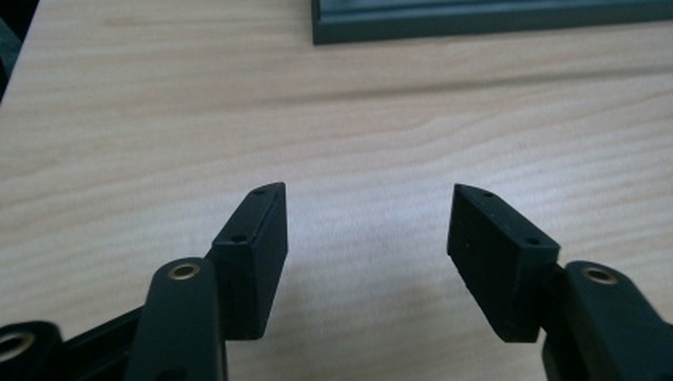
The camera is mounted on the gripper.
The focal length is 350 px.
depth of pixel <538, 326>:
3 inches
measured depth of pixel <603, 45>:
7 inches
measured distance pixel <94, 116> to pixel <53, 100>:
1 inch
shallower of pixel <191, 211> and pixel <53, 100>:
pixel <191, 211>
